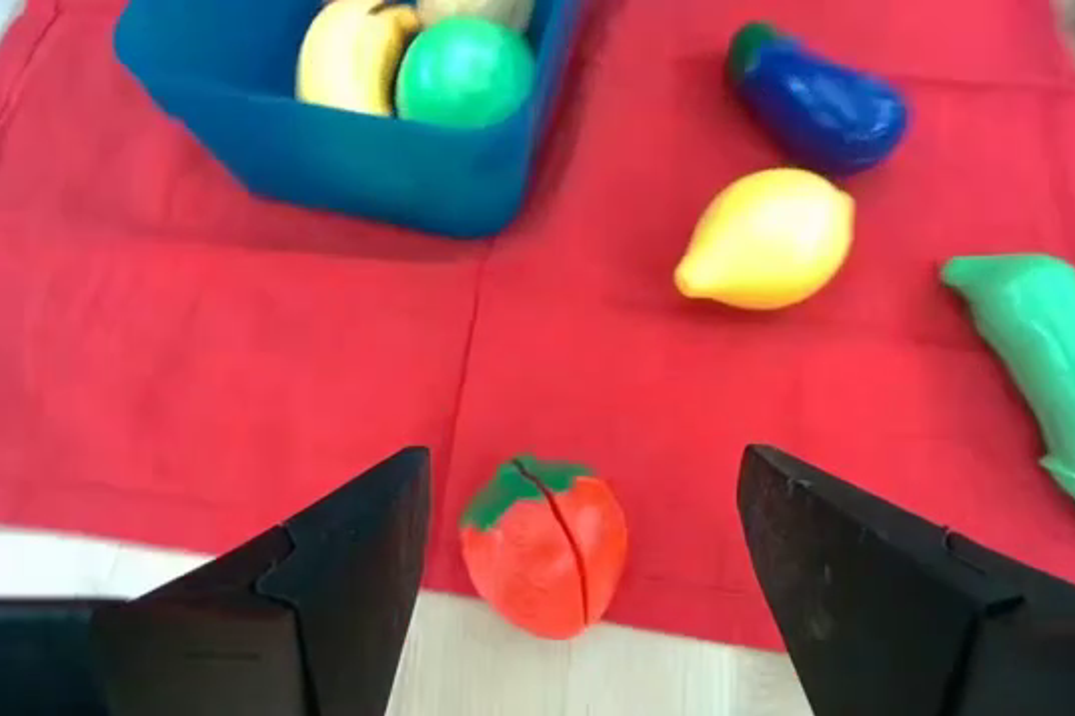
**Question:** What width must the gripper clear to close on the lemon (cm)?
**Answer:** 4.4

**Question:** need distance the lemon at pixel [767, 237] to the eggplant at pixel [821, 105]
Answer in cm.
**Answer:** 6.9

**Question:** Sanity check: how long is the eggplant really (cm)?
**Answer:** 6.7

**Question:** Depth of the cucumber from the viewer (cm)?
**Answer:** 19.3

